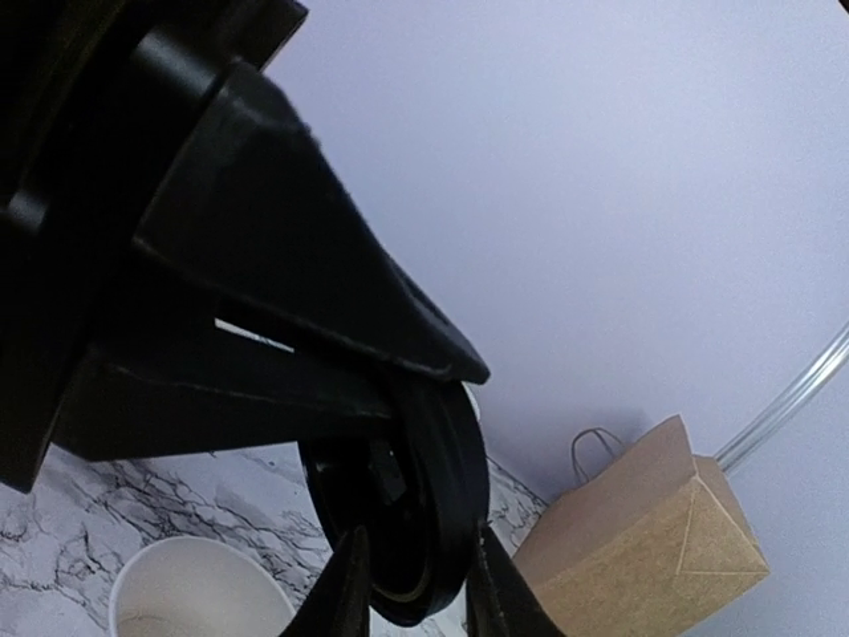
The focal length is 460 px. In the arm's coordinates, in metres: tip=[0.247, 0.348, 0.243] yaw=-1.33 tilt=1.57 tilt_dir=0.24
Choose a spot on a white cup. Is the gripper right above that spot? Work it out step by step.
White cup: at (187, 587)
Going straight down, the gripper lands at: (418, 546)
Offset right in the picture ≈ -0.017 m
Offset up in the picture ≈ 0.044 m, after correcting for the viewing angle (in raw pixels, the point is below the landing spot)
Picture right, in the arm's axes = (cos(yaw), sin(yaw)) = (cos(-1.33), sin(-1.33)) = (0.238, -0.971)
Picture up, in the arm's axes = (-sin(yaw), cos(yaw)) = (0.971, 0.238)
Move = offset right × picture right + offset up × picture up = -0.017 × (0.238, -0.971) + 0.044 × (0.971, 0.238) = (0.039, 0.027) m
Goal = tip + move = (0.247, 0.348) + (0.039, 0.027) = (0.286, 0.375) m
Length of the move = √(0.039² + 0.027²) = 0.047 m
Lined up (within 0.02 m)? 0.047 ≥ 0.02, so no
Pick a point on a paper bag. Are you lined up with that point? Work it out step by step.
Paper bag: at (650, 547)
Going straight down, the gripper lands at: (418, 546)
Offset right in the picture ≈ 0.269 m
Offset up in the picture ≈ 0.120 m
Picture right, in the arm's axes = (cos(yaw), sin(yaw)) = (cos(-1.33), sin(-1.33)) = (0.238, -0.971)
Picture up, in the arm's axes = (-sin(yaw), cos(yaw)) = (0.971, 0.238)
Move = offset right × picture right + offset up × picture up = 0.269 × (0.238, -0.971) + 0.120 × (0.971, 0.238) = (0.181, -0.233) m
Goal = tip + move = (0.247, 0.348) + (0.181, -0.233) = (0.428, 0.115) m
Length of the move = √(0.181² + (-0.233)²) = 0.295 m
Lined up (within 0.02 m)? 0.295 ≥ 0.02, so no
